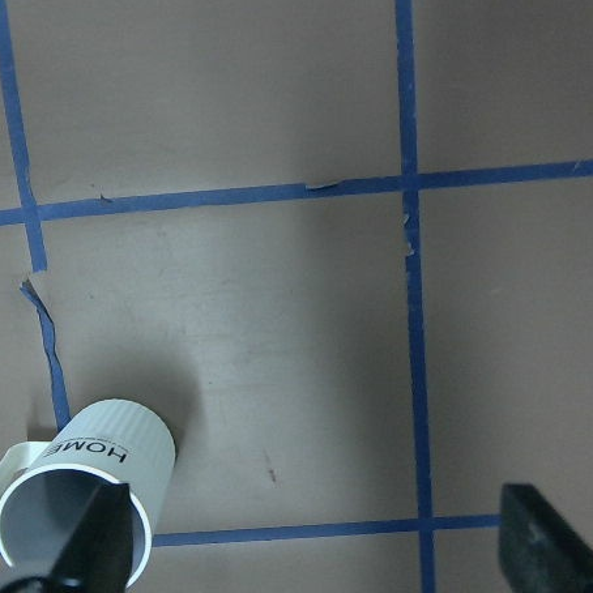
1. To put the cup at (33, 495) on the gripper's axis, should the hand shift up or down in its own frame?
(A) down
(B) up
A
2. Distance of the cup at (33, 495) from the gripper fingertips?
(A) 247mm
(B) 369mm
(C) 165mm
A
